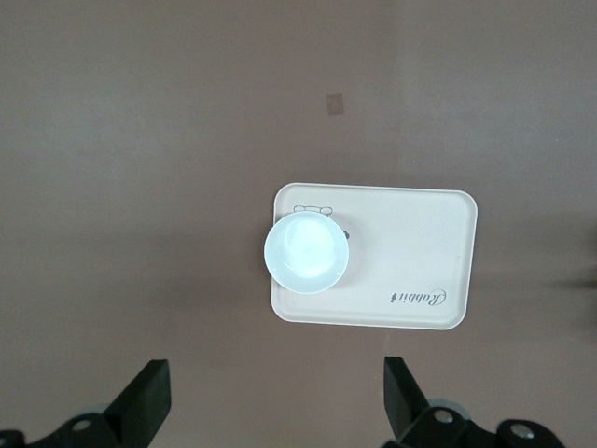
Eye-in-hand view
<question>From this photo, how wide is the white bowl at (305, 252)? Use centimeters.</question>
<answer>The white bowl at (305, 252): about 12.0 cm.</answer>
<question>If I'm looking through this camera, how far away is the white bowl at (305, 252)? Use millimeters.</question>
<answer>Looks like 546 mm.</answer>
